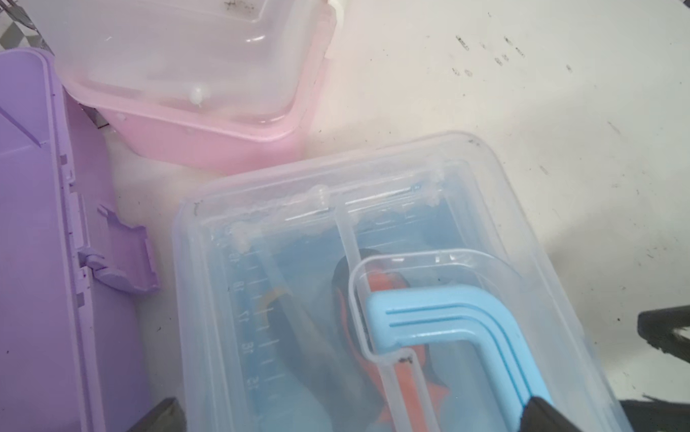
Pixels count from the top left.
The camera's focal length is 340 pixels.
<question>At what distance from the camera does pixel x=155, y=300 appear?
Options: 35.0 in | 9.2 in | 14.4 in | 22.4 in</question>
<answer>9.2 in</answer>
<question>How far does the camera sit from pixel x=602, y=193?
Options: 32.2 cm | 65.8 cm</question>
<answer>32.2 cm</answer>
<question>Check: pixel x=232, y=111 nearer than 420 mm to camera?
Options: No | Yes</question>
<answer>Yes</answer>
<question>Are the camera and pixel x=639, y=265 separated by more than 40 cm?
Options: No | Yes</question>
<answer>No</answer>
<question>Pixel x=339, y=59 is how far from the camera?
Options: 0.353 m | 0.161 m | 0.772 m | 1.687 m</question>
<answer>0.353 m</answer>
